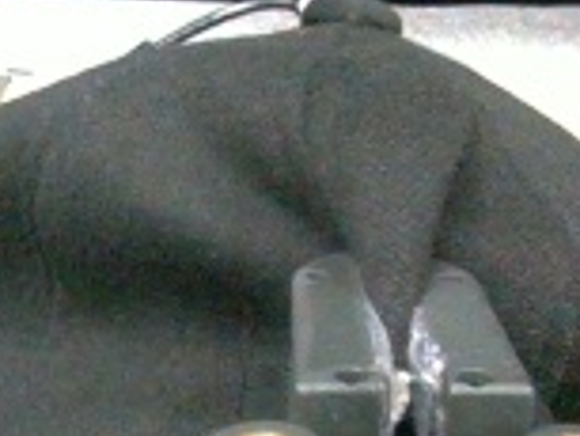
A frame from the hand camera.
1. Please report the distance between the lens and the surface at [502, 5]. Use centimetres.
162.0 centimeters
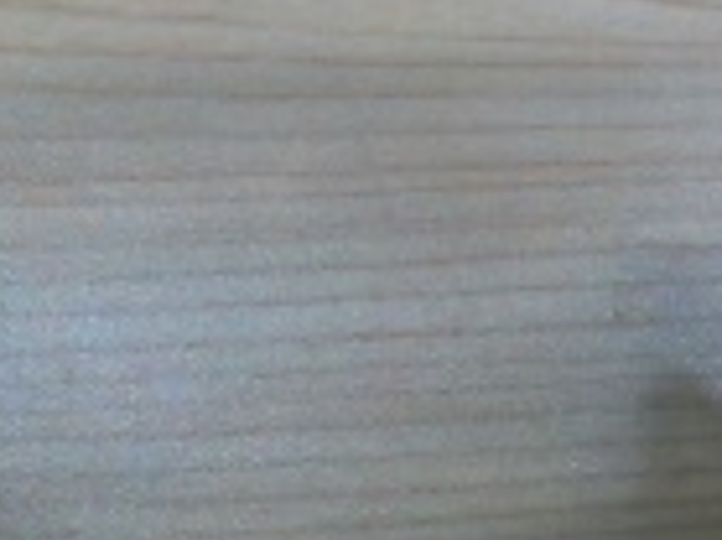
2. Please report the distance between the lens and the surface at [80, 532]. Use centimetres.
12.1 centimeters
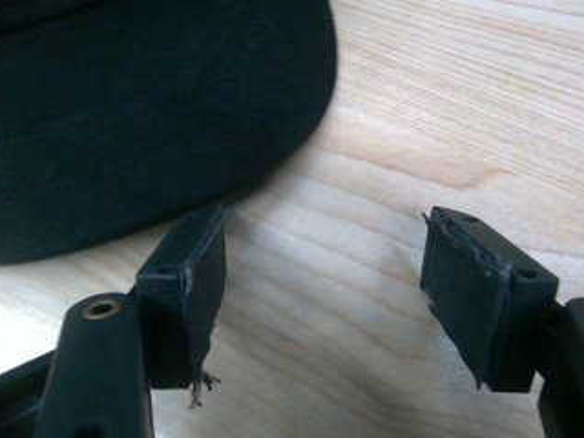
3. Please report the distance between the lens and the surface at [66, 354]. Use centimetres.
5.4 centimeters
